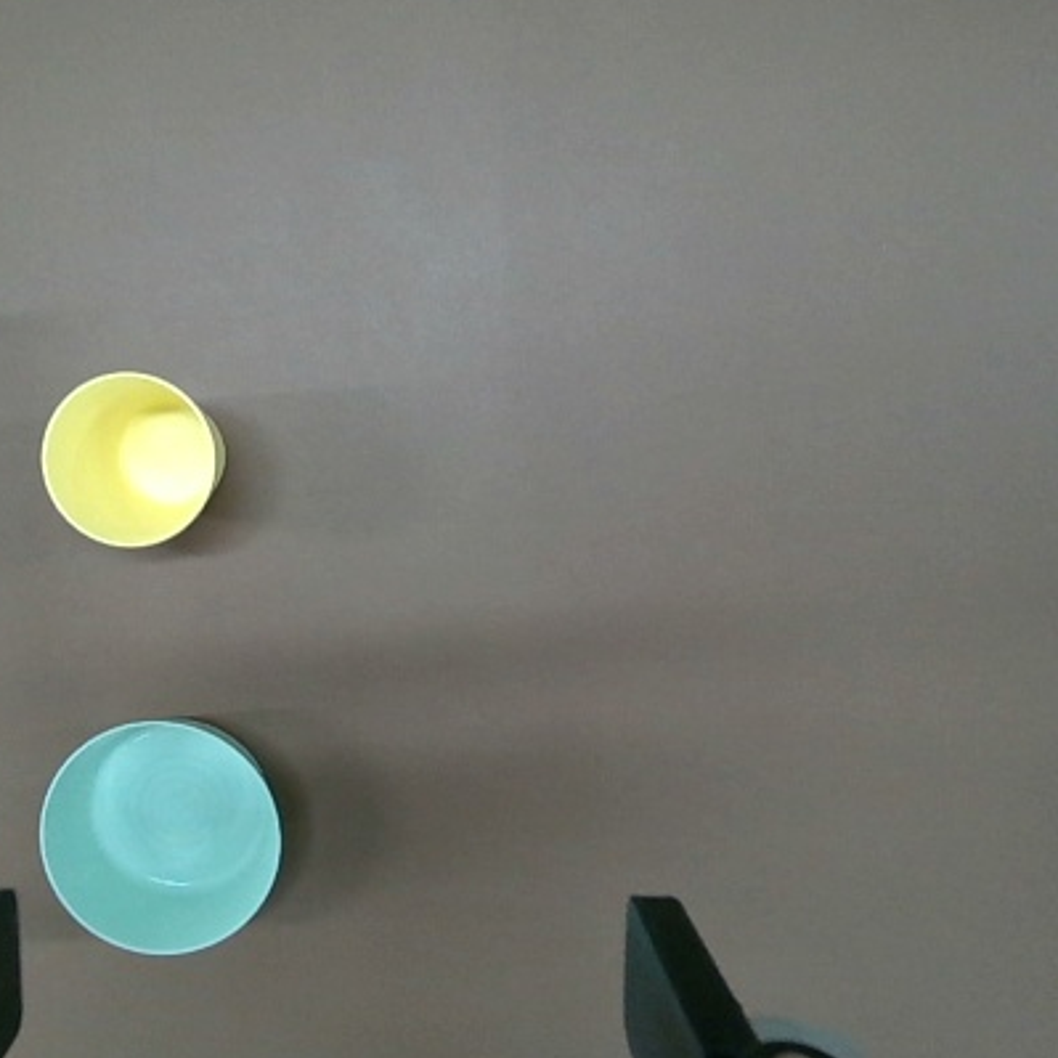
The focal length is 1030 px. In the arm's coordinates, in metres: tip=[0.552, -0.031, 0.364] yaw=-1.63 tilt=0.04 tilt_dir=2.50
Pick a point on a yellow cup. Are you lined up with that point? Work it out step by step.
Yellow cup: at (133, 457)
Spot straight below the gripper: (389, 555)
Gap right in the image ≈ -0.131 m
Gap up in the image ≈ 0.054 m
Image right, in the arm's axes = (cos(yaw), sin(yaw)) = (cos(-1.63), sin(-1.63)) = (-0.059, -0.998)
Image up, in the arm's axes = (-sin(yaw), cos(yaw)) = (0.998, -0.059)
Move = gap right × image right + gap up × image up = -0.131 × (-0.059, -0.998) + 0.054 × (0.998, -0.059) = (0.062, 0.128) m
Target = tip + move = (0.552, -0.031) + (0.062, 0.128) = (0.614, 0.097) m
Length of the move = √(0.062² + 0.128²) = 0.142 m
Lined up (within 0.02 m)? 0.142 ≥ 0.02, so no
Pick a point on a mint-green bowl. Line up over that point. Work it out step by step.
Mint-green bowl: at (163, 841)
Spot straight below the gripper: (389, 555)
Gap right in the image ≈ -0.127 m
Gap up in the image ≈ -0.155 m
Image right, in the arm's axes = (cos(yaw), sin(yaw)) = (cos(-1.63), sin(-1.63)) = (-0.059, -0.998)
Image up, in the arm's axes = (-sin(yaw), cos(yaw)) = (0.998, -0.059)
Move = gap right × image right + gap up × image up = -0.127 × (-0.059, -0.998) + (-0.155) × (0.998, -0.059) = (-0.147, 0.136) m
Target = tip + move = (0.552, -0.031) + (-0.147, 0.136) = (0.405, 0.105) m
Length of the move = √((-0.147)² + 0.136²) = 0.200 m
Lined up before the move (within 0.02 m)? 0.200 ≥ 0.02, so no
